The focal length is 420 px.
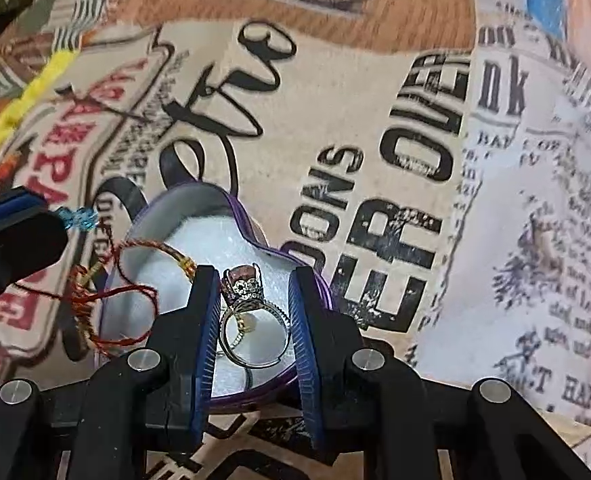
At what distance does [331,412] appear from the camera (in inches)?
2.98

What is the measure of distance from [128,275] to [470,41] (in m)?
0.287

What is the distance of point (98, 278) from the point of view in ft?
0.582

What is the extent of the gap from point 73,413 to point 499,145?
0.231m

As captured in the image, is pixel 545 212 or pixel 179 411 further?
pixel 545 212

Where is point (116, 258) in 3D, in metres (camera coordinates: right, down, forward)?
(-0.081, 0.010, 0.179)

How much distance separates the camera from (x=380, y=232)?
0.195 meters

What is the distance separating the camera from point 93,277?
174 mm

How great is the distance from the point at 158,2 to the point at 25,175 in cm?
24.3

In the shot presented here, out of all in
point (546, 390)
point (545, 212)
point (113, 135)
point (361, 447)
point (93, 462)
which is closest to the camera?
point (93, 462)

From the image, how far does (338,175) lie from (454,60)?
5.01 inches

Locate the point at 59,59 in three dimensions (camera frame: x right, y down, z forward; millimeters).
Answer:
(-305, -228, 445)

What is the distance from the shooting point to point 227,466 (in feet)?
0.481

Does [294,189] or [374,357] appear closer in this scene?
[374,357]

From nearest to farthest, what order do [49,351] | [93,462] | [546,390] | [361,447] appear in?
[93,462], [361,447], [546,390], [49,351]

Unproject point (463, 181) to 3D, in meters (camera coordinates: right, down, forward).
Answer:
(0.089, -0.028, 0.206)

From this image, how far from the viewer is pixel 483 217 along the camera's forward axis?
19.3cm

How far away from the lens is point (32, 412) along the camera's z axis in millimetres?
61

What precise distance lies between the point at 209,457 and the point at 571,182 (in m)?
0.218

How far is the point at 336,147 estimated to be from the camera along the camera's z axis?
21.6cm

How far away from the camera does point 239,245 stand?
18.3cm

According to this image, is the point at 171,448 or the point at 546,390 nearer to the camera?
the point at 171,448

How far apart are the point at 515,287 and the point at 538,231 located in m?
0.032
